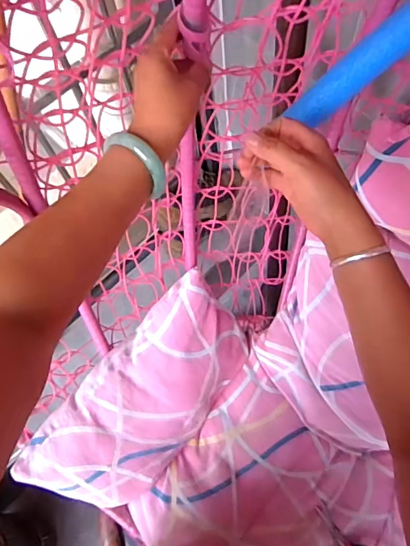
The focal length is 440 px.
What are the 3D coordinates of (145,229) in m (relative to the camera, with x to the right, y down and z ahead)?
(-0.098, -0.071, 0.719)

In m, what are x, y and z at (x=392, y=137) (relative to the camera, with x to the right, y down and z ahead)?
(0.252, -0.181, 0.578)

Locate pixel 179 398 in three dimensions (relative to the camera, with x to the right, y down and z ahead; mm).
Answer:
(-43, 217, 763)

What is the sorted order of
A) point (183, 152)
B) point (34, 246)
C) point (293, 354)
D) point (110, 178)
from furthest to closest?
point (293, 354), point (183, 152), point (110, 178), point (34, 246)

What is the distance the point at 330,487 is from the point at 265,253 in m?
0.444

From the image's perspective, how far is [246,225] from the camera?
780mm

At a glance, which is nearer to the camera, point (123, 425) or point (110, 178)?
point (110, 178)

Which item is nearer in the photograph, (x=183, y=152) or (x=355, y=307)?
(x=355, y=307)

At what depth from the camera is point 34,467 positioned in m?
0.686

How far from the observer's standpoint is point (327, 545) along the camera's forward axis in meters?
0.750

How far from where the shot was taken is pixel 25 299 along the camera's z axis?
0.959 feet

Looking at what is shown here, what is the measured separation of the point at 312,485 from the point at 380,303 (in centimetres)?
57.0

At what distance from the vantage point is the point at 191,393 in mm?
771

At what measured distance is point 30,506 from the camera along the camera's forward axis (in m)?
1.290

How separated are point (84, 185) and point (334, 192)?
0.205 m

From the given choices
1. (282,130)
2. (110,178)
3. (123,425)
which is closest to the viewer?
(110,178)

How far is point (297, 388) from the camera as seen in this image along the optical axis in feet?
2.691

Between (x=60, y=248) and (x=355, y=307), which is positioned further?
(x=355, y=307)

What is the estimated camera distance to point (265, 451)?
0.805m

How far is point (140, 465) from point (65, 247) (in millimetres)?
559

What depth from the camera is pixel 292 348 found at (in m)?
0.807

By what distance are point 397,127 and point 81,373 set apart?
62.8 cm

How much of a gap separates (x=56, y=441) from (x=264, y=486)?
0.379 meters
